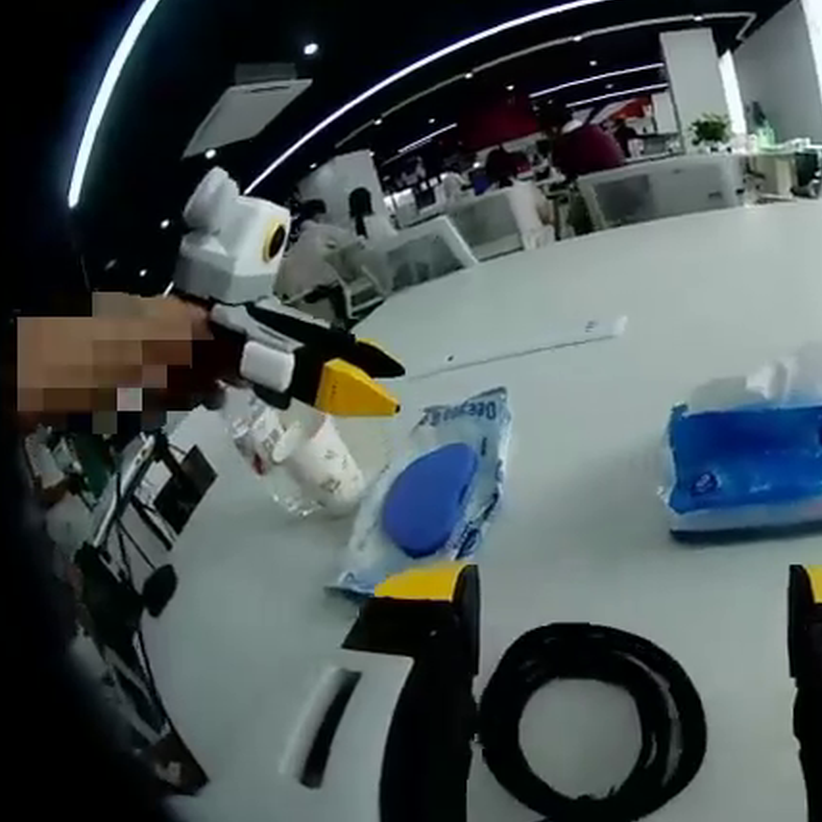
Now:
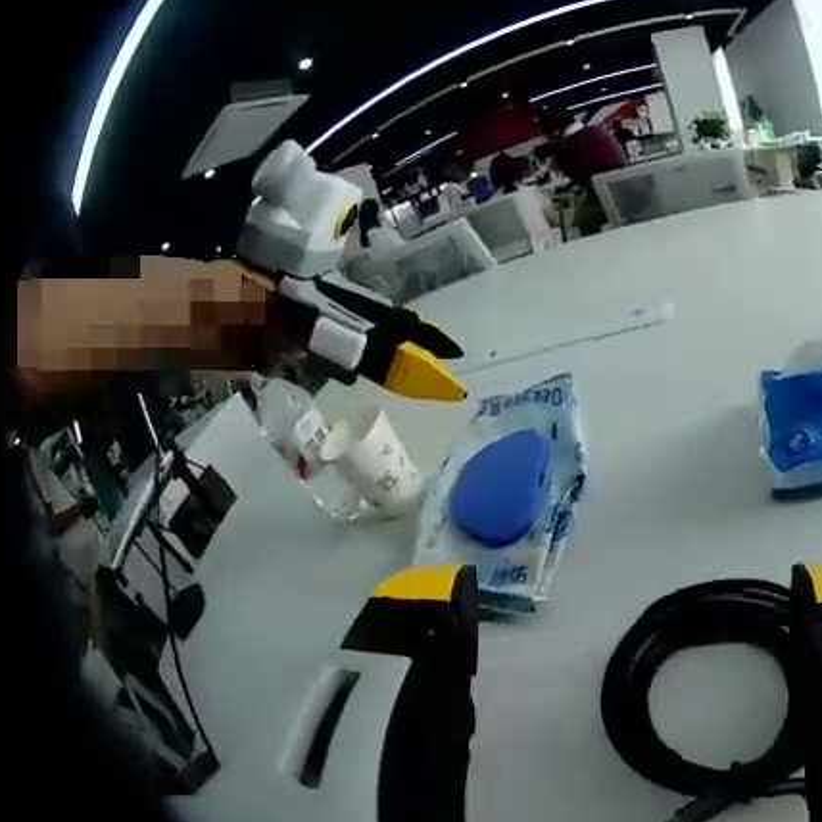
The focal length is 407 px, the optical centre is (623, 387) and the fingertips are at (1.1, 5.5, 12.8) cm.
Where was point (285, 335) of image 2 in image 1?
[217, 360]
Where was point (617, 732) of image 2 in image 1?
[491, 754]
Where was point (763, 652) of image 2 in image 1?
[622, 691]
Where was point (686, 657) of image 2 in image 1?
[558, 688]
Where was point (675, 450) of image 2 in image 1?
[592, 476]
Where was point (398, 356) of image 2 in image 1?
[326, 374]
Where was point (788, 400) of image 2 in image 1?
[696, 438]
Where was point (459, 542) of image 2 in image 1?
[386, 548]
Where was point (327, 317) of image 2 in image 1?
[256, 341]
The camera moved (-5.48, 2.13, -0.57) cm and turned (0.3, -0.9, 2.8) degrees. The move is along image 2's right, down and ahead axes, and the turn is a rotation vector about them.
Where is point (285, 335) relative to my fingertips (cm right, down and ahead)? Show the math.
In image 1: (217, 360)
Lens distortion: too large to triangulate
Depth: about 17.5 cm
Right of the camera: about -19.8 cm
Down from the camera: about -3.1 cm
Offset = (right, down, depth) - fingertips = (-19.8, -3.1, 17.5) - (1.1, 5.5, 12.8) = (-20.9, -8.6, 4.7) cm
Between the fingers? no
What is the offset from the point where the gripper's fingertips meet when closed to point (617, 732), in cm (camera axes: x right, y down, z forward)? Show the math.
In image 1: (491, 754)
Lens distortion: too large to triangulate
Depth: about 14.1 cm
Right of the camera: about -0.3 cm
Down from the camera: about 16.4 cm
Offset = (right, down, depth) - fingertips = (-0.3, 16.4, 14.1) - (1.1, 5.5, 12.8) = (-1.4, 10.9, 1.3) cm
Between the fingers? no
